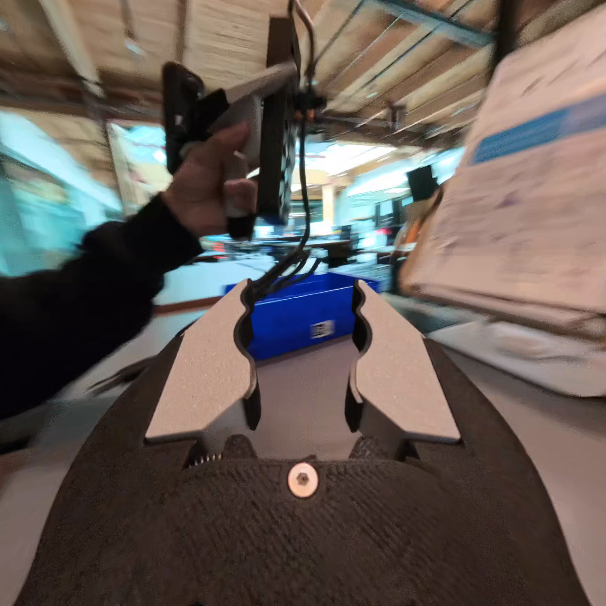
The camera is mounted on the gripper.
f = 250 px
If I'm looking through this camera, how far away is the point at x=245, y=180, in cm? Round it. 27 centimetres.
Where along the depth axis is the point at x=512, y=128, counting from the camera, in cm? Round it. 39 centimetres.
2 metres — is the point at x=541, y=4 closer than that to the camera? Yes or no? No.
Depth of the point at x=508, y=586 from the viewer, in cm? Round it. 4 centimetres.
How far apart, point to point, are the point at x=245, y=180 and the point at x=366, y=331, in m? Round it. 0.24 metres.
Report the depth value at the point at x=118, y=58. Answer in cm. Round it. 355 centimetres.
